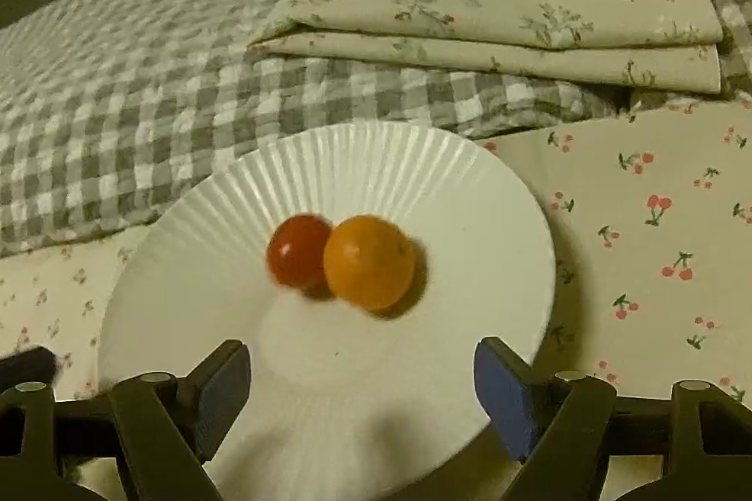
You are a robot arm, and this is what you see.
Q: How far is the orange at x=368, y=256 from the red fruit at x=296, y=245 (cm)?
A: 3.8 centimetres
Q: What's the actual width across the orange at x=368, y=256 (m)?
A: 0.042 metres
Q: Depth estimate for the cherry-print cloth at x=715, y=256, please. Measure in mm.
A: 218 millimetres
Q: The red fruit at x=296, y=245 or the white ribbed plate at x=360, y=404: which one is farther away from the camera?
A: the red fruit
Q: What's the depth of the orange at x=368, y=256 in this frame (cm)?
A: 24.7 centimetres
